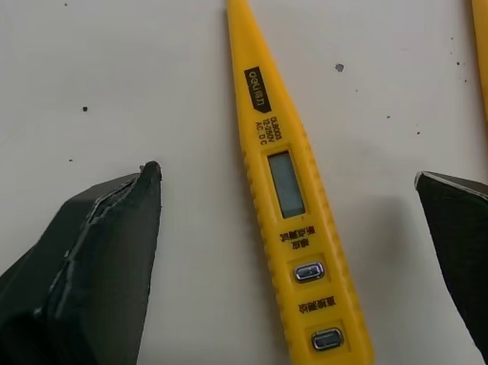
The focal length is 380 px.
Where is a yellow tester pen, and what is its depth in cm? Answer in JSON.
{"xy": [326, 335], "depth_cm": 8.4}
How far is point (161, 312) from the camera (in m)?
0.090
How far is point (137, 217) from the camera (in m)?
0.080
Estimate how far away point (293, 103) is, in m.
0.113
